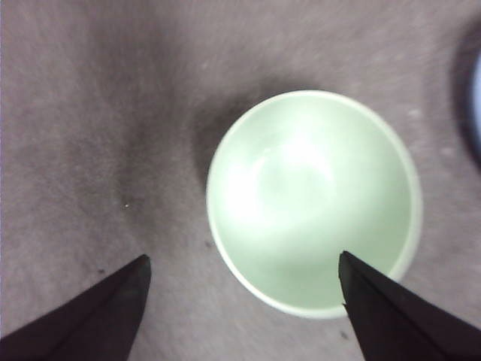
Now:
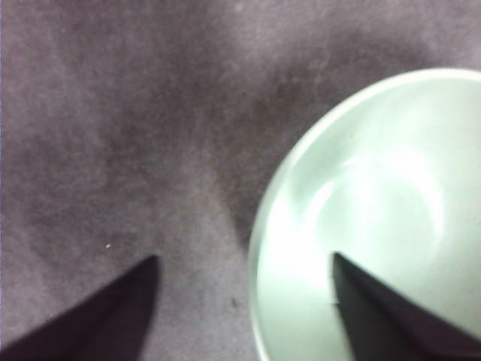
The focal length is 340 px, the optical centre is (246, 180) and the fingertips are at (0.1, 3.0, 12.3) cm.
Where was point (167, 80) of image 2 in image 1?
[163, 106]
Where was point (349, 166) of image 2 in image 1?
[273, 148]
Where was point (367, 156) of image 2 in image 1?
[283, 145]
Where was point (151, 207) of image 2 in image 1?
[153, 181]
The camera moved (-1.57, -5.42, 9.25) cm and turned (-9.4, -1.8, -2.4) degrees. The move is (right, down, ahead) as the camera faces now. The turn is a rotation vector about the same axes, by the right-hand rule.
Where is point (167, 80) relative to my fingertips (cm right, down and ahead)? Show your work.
In image 1: (163, 106)
Lens distortion: small
Without the rotation = (163, 106) rotated by (9.4, 1.8, 2.4) degrees = (175, 42)
Shift in y = 42 − 80 = -38 px
Pixels from centre = 42 − 180 = -138 px
Depth = (focal length × move down − pixels from centre × move ahead) / shift = (340 × (-5.42) − (-138) × 9.25) / (-38) = (-1842.8 − (-1276.5)) / (-38) = -566.3 / (-38) = 14.9 cm
Right of the camera = (x − centre x) × depth / focal length = (167 − 246) × 14.9 / 340 = -3.5 cm
Down from the camera = (y − centre y) × depth / focal length = (80 − 180) × 14.9 / 340 = -4.4 cm
From the fingertips = (right, down, depth) − fingertips = (-3.5, -4.4, 14.9) − (0.1, 3.0, 12.3) = (-3.6, -7.4, 2.6) cm
Between the fingers? no
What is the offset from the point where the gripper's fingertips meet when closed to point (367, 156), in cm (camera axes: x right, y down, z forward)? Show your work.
In image 1: (283, 145)
Lens distortion: small
Without the rotation = (283, 145) rotated by (9.4, 1.8, 2.4) degrees = (298, 89)
Shift in x = 298 − 367 = -69 px
Pixels from centre = 298 − 246 = 52 px
Depth = (focal length × move right − pixels from centre × move ahead) / shift = (340 × (-1.57) − 52 × 9.25) / (-69) = (-533.8 − 481) / (-69) = -1014.8 / (-69) = 14.7 cm
Right of the camera = (x − centre x) × depth / focal length = (367 − 246) × 14.7 / 340 = 5.2 cm
Down from the camera = (y − centre y) × depth / focal length = (156 − 180) × 14.7 / 340 = -1.0 cm
From the fingertips = (right, down, depth) − fingertips = (5.2, -1.0, 14.7) − (0.1, 3.0, 12.3) = (5.1, -4.0, 2.4) cm
Between the fingers? no
